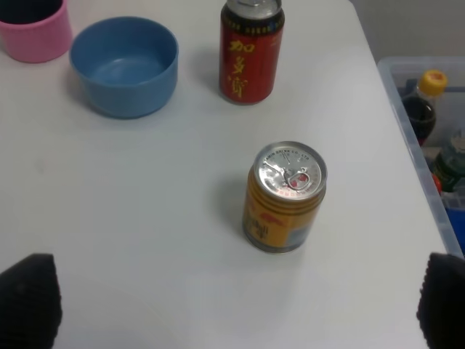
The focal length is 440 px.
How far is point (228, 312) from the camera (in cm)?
36.9
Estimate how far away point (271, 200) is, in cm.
33.7
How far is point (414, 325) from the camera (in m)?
0.369
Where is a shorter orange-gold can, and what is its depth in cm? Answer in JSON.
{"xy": [285, 197], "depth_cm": 33.3}
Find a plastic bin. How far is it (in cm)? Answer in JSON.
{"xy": [436, 138], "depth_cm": 67.6}
